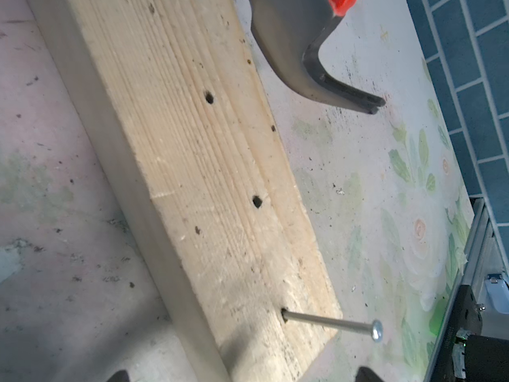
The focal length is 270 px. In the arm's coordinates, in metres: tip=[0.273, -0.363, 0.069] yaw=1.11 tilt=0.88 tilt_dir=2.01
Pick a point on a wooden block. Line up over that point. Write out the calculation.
Wooden block: at (139, 23)
Spot straight below the gripper: (208, 357)
Error right in the image ~ -0.040 m
Error up in the image ~ 0.121 m
Image right, in the arm's axes = (cos(yaw), sin(yaw)) = (cos(1.11), sin(1.11)) = (0.445, 0.896)
Image up, in the arm's axes = (-sin(yaw), cos(yaw)) = (-0.896, 0.445)
Move = error right * image right + error up * image up = -0.040 * (0.445, 0.896) + 0.121 * (-0.896, 0.445) = (-0.126, 0.018) m
Target = tip + move = (0.273, -0.363) + (-0.126, 0.018) = (0.147, -0.345) m
Distance to move = sqrt((-0.126)**2 + 0.018**2) = 0.127 m
Already lined up (within 0.02 m)? 0.127 >= 0.02, so no
